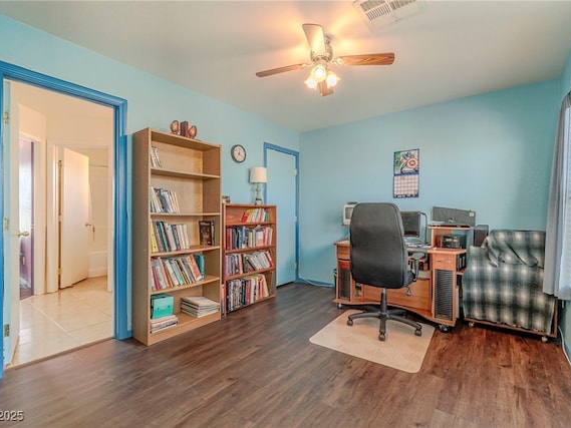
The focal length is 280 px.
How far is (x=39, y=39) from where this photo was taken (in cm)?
202

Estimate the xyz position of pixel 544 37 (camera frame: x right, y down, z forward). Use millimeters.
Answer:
(1919, -1308, 2047)

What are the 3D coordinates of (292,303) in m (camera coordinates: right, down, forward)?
(0.09, 1.09, 3.40)

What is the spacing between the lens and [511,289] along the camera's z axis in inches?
96.5

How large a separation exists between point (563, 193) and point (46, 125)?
5.54 meters

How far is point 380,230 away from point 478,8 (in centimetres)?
164

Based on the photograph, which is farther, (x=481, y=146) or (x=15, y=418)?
(x=481, y=146)

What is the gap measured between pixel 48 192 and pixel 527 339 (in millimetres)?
5598

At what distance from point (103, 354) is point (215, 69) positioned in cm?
256

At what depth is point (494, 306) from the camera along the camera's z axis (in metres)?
2.52

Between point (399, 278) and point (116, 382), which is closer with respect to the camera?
point (116, 382)

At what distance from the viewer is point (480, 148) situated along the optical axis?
307 centimetres

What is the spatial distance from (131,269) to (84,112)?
2423 mm

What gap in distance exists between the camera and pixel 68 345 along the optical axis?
229 centimetres

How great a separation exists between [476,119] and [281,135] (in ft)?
8.08

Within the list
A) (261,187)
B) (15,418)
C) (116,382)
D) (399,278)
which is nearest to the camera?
(15,418)

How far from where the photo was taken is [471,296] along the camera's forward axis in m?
2.60

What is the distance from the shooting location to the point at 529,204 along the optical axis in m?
2.82

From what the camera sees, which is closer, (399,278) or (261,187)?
(399,278)

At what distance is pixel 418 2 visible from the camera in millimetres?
1689

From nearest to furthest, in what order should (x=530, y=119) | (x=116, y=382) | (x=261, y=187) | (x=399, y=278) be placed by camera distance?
(x=116, y=382)
(x=399, y=278)
(x=530, y=119)
(x=261, y=187)

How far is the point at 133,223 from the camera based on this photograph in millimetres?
2498

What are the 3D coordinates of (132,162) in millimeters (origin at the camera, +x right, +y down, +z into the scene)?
(-1361, -457, 2508)
